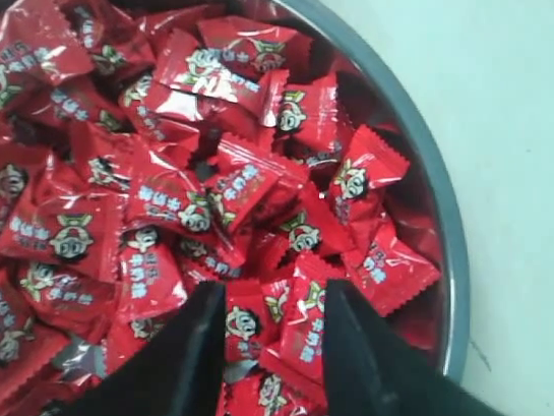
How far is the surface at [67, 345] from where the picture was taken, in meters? 0.185
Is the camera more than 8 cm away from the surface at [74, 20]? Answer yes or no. yes
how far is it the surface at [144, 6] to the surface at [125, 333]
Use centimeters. 11.6
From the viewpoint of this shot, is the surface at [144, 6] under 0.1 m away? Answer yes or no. no
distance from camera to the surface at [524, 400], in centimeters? 21.0
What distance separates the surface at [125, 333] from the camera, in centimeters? 17.8
